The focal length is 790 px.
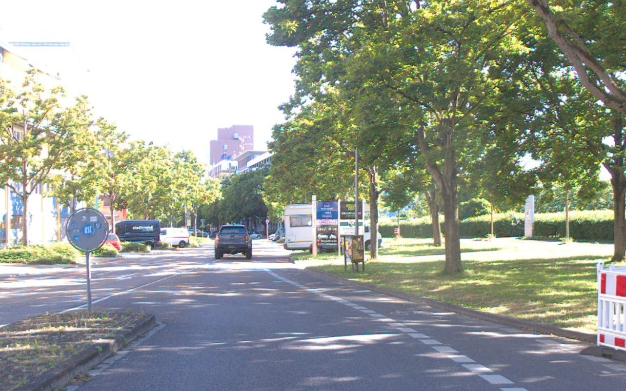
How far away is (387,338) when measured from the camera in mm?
11365

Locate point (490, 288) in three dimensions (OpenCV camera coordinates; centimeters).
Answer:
(433, 217, 1911)

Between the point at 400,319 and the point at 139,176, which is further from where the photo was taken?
the point at 139,176

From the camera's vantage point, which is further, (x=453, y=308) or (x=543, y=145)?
(x=543, y=145)

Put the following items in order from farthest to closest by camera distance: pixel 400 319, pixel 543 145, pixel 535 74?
1. pixel 543 145
2. pixel 535 74
3. pixel 400 319

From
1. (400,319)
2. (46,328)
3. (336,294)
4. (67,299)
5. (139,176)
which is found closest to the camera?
(46,328)

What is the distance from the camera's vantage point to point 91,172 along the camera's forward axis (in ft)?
167

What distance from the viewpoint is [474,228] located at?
67.5m

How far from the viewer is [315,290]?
20962 mm

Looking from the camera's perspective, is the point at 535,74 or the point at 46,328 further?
the point at 535,74

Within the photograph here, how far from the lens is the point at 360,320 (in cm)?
1369

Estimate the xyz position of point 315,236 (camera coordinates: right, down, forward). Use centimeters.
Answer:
(14, 206, 4182)

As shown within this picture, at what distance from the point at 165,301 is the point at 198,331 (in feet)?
17.5

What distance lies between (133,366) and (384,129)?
16085 millimetres

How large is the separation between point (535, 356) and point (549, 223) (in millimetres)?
48402

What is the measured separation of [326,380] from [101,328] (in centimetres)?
414

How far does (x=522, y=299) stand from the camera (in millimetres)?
16456

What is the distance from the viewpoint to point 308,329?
12.1 m

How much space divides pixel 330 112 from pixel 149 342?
27.7 meters

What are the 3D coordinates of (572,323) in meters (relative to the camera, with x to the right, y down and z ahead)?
(4.14, 1.94, 12.40)

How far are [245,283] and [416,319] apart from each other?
418 inches

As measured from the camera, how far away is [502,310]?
1501cm

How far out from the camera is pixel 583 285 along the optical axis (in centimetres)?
1948
